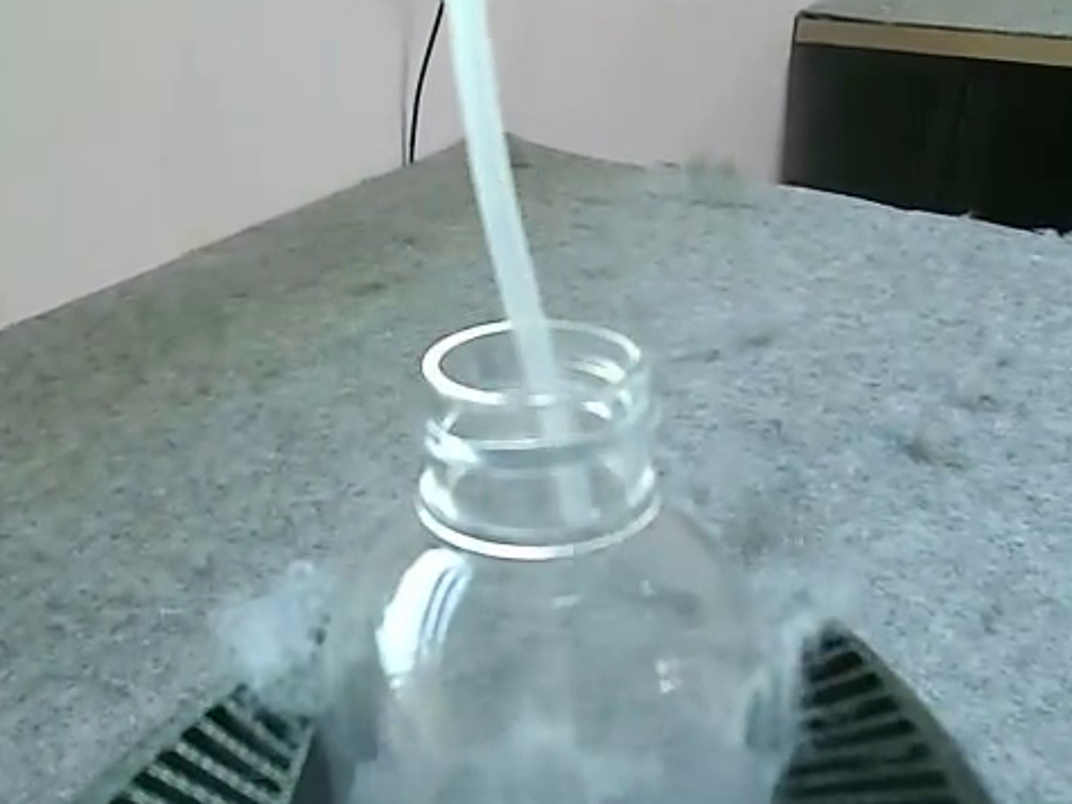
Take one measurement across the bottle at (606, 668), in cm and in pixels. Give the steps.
Physical size ≈ 4.8 cm
Endpoints: (328, 668), (779, 668)
Size in pixels = 779 − 328 = 451 px
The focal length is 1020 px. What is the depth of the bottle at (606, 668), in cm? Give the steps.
Depth = focal length × physical size ÷ size in pixels = 1020 × 4.8 ÷ 451 = 10.9 cm
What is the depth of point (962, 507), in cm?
34.8
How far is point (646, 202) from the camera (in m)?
0.608
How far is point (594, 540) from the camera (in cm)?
10.2
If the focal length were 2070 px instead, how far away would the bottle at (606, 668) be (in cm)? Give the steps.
Depth = focal length × physical size ÷ size in pixels = 2070 × 4.8 ÷ 451 = 22.0 cm
